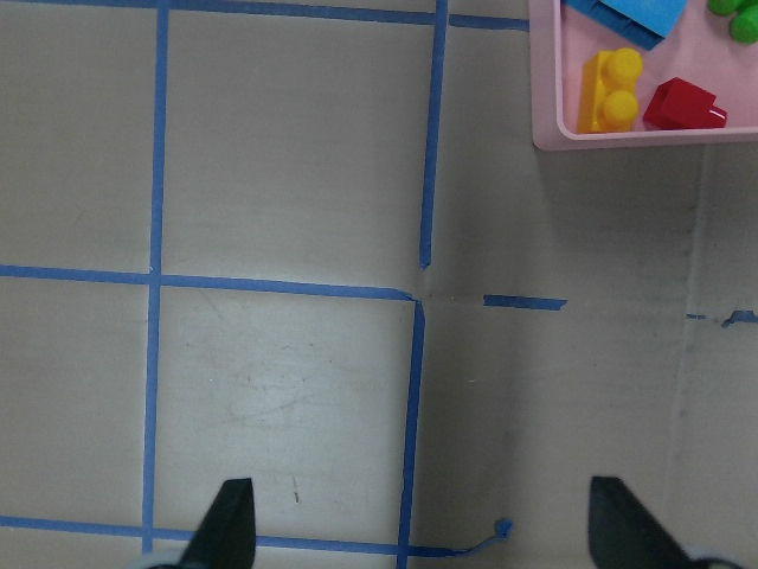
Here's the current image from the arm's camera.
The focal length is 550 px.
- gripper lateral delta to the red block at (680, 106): right: 227 mm
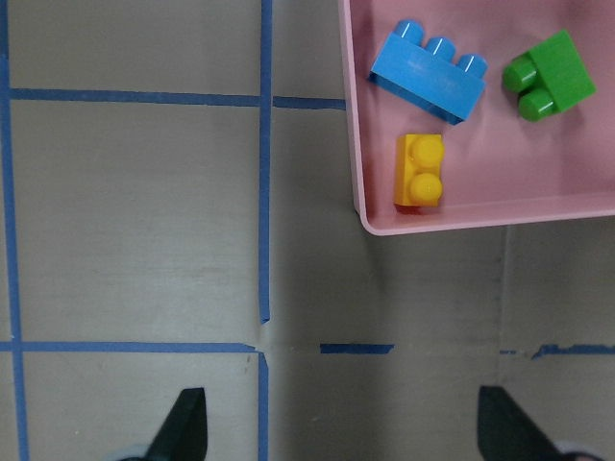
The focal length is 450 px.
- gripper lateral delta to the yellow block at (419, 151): right: 76 mm
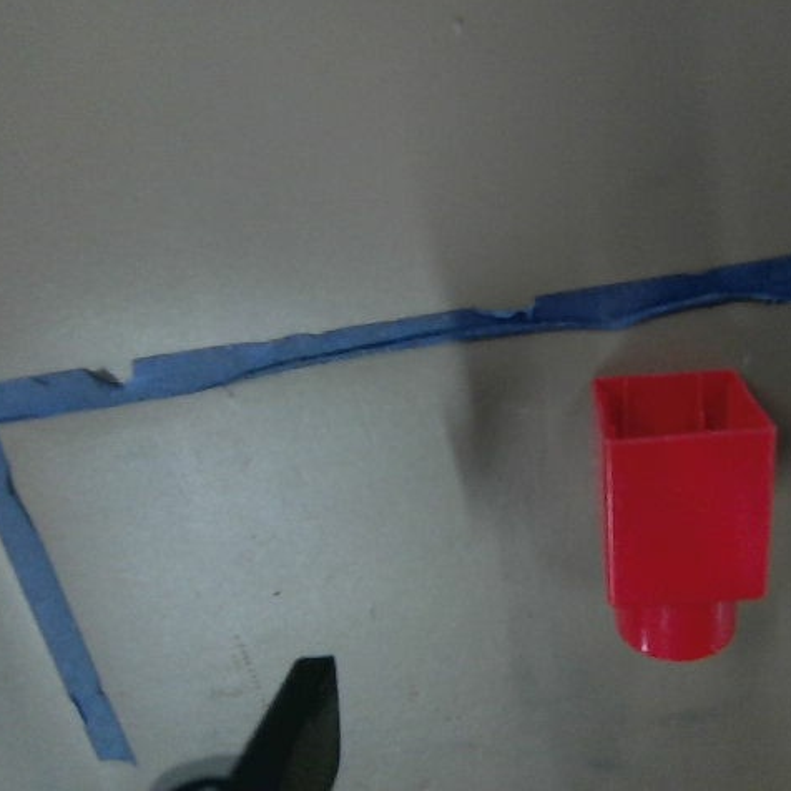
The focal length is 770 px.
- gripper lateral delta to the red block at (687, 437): right: 20 mm
